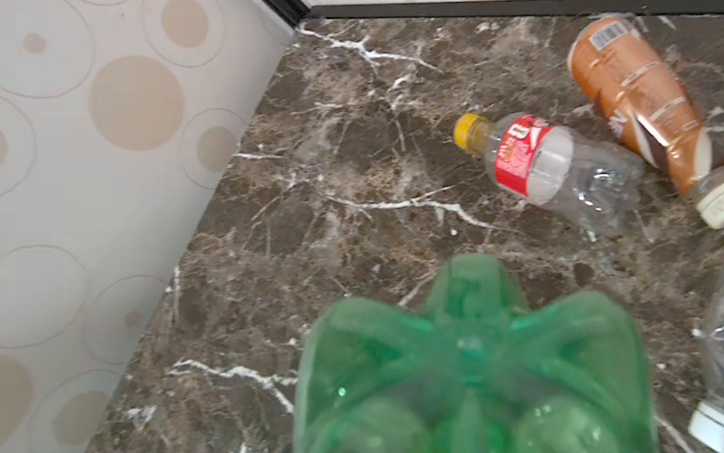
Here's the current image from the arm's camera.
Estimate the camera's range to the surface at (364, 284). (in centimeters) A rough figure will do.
49
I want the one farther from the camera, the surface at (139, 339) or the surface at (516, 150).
surface at (139, 339)
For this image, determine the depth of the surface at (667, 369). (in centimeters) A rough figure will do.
30
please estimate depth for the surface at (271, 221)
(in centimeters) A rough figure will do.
60
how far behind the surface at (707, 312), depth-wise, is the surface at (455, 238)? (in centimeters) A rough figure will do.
16
